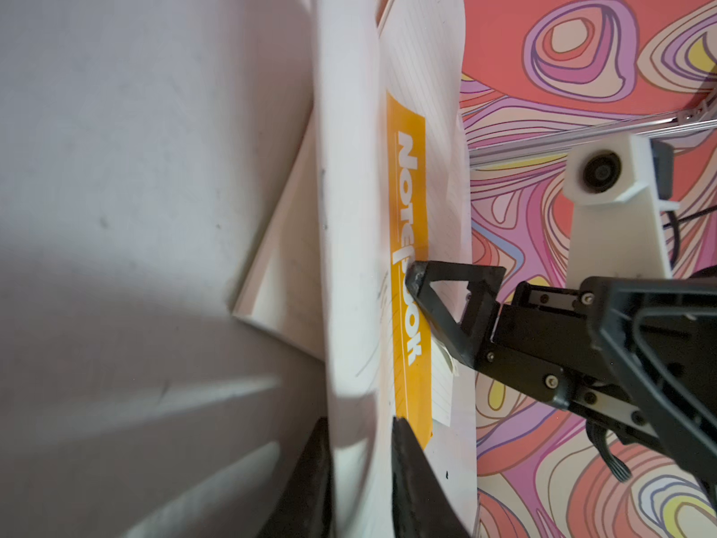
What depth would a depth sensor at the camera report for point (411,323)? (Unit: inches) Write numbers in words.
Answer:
seven inches
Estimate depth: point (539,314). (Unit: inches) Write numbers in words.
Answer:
seven inches
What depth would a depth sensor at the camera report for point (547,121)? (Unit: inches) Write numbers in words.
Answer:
twenty-six inches
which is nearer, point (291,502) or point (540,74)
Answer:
point (291,502)
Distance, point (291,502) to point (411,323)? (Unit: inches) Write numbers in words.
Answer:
five inches
